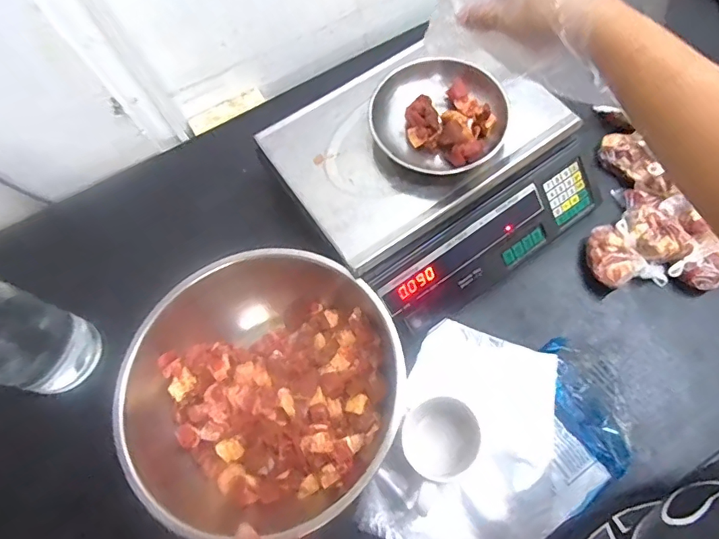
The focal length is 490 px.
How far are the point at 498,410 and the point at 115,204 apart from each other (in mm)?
590

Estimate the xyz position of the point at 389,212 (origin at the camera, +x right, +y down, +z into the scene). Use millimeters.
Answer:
(36, -65, 556)

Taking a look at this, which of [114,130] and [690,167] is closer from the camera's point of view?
[690,167]

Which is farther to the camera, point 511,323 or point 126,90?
point 126,90

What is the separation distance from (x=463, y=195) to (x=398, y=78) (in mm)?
157

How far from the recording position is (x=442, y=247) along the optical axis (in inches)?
22.37

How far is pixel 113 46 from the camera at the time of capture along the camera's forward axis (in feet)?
2.091

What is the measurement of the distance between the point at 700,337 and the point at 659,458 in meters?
0.158

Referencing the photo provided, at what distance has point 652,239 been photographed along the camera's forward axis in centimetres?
56.0

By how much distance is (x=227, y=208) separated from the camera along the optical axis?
0.708m

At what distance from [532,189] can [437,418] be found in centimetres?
29.8

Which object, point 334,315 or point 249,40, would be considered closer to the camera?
point 334,315

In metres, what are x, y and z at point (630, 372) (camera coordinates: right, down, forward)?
(0.327, 0.124, 0.558)

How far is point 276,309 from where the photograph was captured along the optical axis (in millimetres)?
636

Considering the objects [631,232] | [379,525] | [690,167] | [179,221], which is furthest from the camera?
[179,221]

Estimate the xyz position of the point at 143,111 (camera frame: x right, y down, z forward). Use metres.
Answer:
(-0.307, -0.229, 0.732)

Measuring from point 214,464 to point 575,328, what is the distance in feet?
1.464

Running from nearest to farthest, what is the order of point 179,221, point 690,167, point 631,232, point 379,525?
point 690,167, point 379,525, point 631,232, point 179,221

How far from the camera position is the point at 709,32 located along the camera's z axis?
749 mm

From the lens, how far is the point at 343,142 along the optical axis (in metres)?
0.583

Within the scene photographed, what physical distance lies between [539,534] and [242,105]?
715 mm

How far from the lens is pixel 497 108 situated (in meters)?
0.555

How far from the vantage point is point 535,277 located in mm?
598
